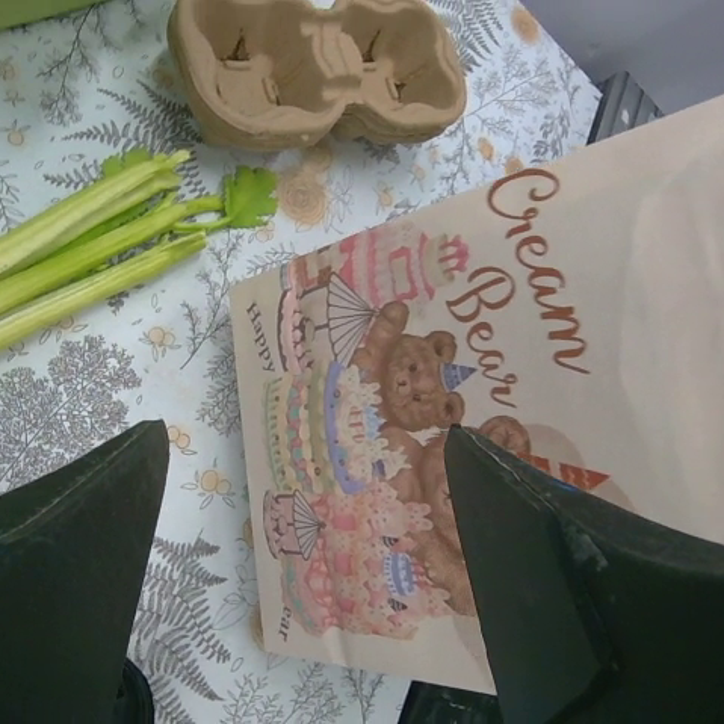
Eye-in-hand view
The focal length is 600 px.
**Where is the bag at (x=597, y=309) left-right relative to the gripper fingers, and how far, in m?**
Right 0.102 m.

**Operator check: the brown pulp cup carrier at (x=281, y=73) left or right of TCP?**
Left.

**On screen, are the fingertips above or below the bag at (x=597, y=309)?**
Below.

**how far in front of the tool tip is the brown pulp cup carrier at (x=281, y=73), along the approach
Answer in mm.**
331 mm.

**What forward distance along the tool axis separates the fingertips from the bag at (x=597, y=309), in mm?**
67 mm.

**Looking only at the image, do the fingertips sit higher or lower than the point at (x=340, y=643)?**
Higher.

